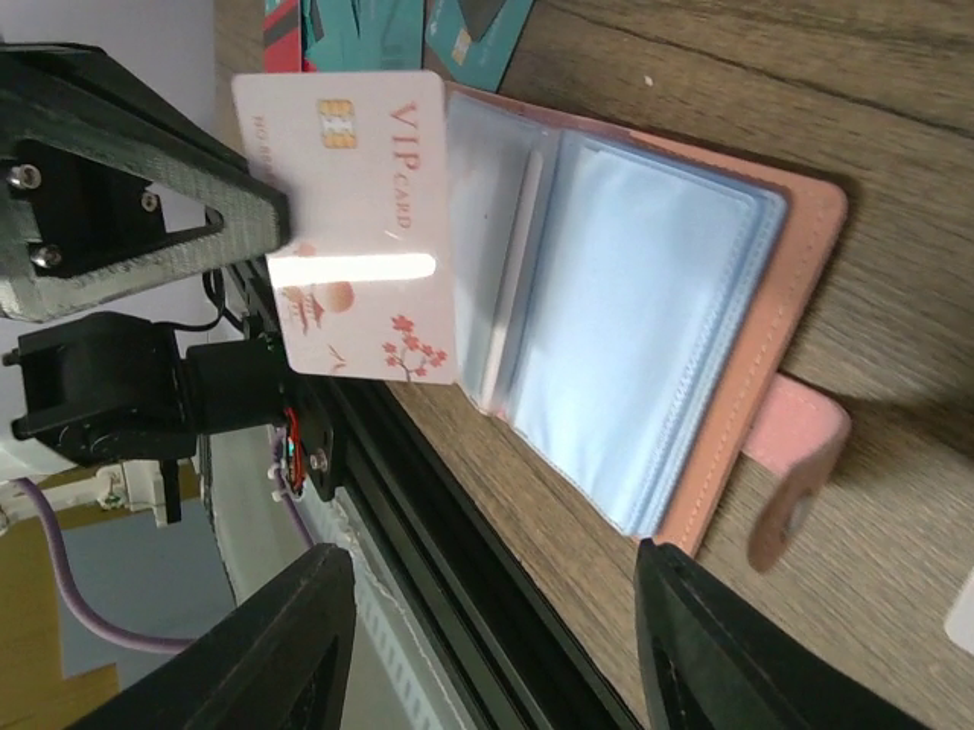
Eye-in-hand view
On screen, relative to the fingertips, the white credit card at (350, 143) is higher.
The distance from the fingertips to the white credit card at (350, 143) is 109 mm.
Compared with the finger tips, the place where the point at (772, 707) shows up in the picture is lower.
